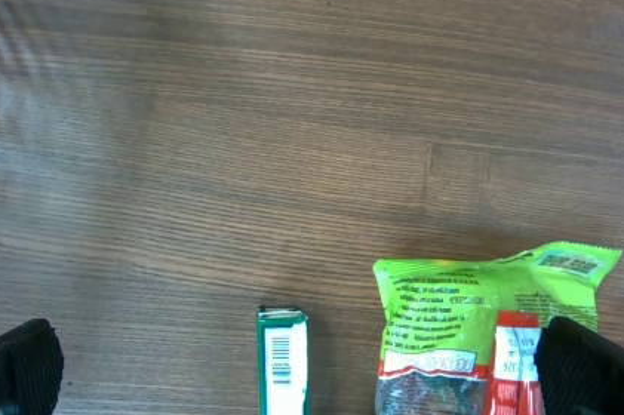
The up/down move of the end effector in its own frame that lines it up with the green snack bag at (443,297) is 8.8 cm down.
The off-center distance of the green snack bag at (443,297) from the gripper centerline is 7.1 cm right.
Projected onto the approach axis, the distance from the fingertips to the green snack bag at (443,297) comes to 11.8 cm.
